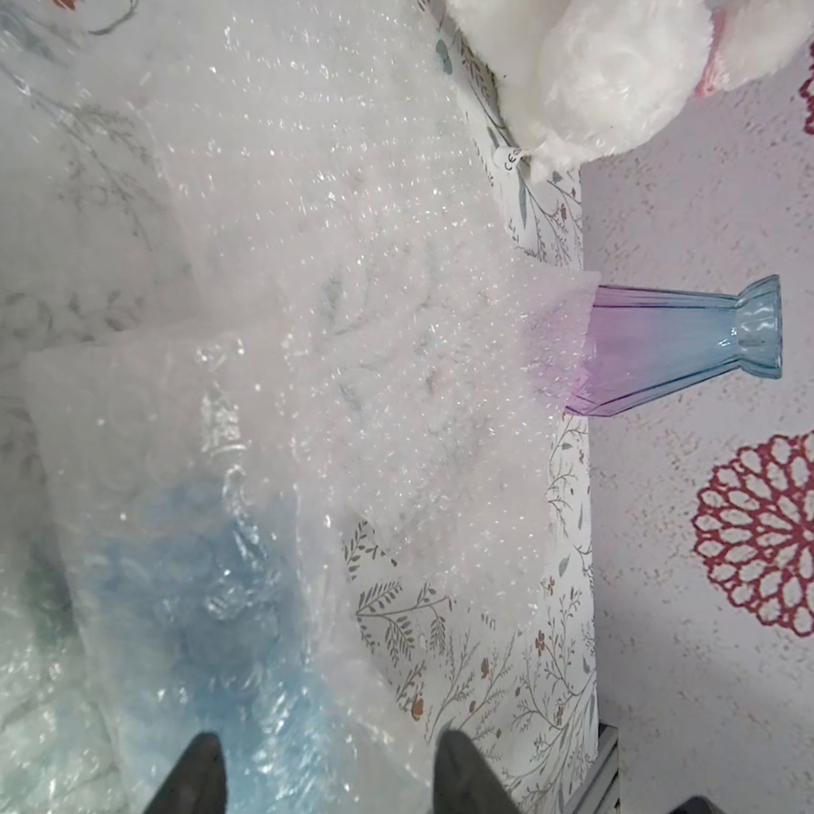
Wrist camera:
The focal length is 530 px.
hmm, the vase... left of my hand or right? Answer in a sentence.
With respect to the fingers, the vase is located on the right.

How far must the jaws travel forward to reach the level of the vase, in centimetres? Answer in a sentence.
The axial distance from the jaws to the vase is 27.9 cm.

